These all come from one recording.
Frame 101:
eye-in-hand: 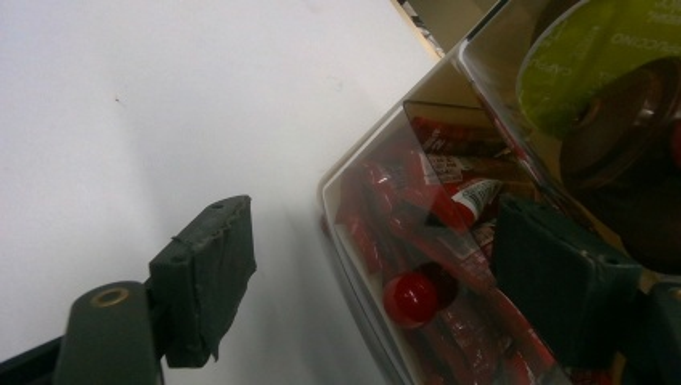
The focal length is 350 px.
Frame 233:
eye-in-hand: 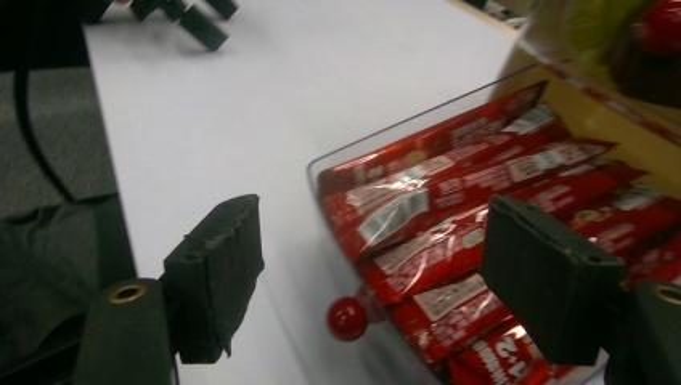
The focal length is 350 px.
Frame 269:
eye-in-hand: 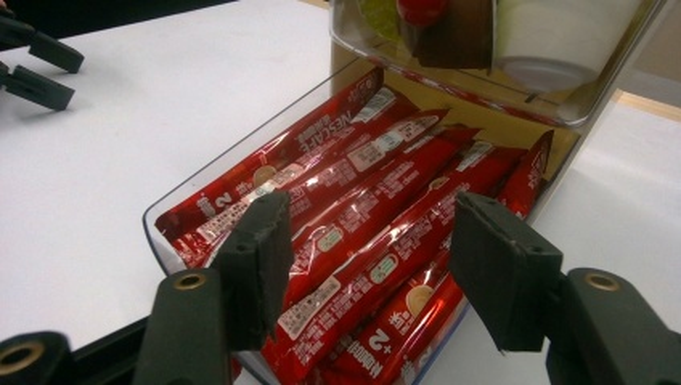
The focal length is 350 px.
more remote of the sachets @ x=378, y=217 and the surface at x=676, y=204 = the surface at x=676, y=204
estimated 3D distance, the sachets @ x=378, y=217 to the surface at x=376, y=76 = 9.5 cm
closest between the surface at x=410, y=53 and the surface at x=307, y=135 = the surface at x=410, y=53
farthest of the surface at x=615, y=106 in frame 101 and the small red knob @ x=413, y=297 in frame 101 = the small red knob @ x=413, y=297 in frame 101
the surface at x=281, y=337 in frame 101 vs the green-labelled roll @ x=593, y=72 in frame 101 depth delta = 4.7 cm
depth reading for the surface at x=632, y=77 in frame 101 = 8.3 cm
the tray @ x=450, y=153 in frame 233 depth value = 17.6 cm
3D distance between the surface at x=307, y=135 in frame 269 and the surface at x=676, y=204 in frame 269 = 26.9 cm
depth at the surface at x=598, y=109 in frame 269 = 11.6 cm
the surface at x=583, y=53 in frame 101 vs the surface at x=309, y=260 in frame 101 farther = the surface at x=309, y=260 in frame 101
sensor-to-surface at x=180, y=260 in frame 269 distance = 13.7 cm
